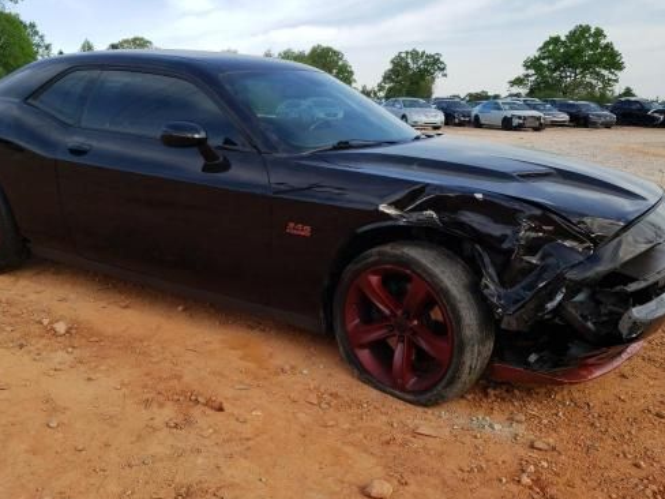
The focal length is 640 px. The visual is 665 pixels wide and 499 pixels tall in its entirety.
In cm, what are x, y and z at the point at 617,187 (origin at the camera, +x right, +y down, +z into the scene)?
(128, -28, 293)

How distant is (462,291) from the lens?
8.60 ft

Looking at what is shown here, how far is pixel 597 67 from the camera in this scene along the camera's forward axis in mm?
73235

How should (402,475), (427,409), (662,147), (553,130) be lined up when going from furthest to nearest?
(553,130) → (662,147) → (427,409) → (402,475)

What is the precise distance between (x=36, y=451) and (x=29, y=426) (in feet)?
0.65

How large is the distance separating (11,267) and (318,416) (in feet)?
8.77

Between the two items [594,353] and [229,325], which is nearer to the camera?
[594,353]

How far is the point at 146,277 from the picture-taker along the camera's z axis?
351 cm

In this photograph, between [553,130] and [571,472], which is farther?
[553,130]

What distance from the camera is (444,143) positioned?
357 cm

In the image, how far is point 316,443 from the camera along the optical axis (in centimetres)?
251

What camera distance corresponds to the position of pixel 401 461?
2.42 metres

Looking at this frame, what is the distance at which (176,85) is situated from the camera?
11.1ft

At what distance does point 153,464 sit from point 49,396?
74 cm

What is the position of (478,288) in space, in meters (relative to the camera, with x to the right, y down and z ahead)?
(0.59, 0.16, 2.63)

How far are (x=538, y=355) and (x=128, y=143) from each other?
91.8 inches

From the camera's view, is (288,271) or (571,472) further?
(288,271)

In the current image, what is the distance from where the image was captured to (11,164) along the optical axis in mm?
3855

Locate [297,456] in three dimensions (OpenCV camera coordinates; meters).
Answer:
(-0.13, 0.78, 2.42)

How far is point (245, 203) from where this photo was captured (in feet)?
10.0

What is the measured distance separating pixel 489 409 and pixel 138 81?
253 centimetres

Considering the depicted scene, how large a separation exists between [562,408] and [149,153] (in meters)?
2.37

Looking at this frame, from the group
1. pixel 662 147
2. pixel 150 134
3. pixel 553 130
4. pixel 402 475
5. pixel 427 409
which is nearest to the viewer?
pixel 402 475
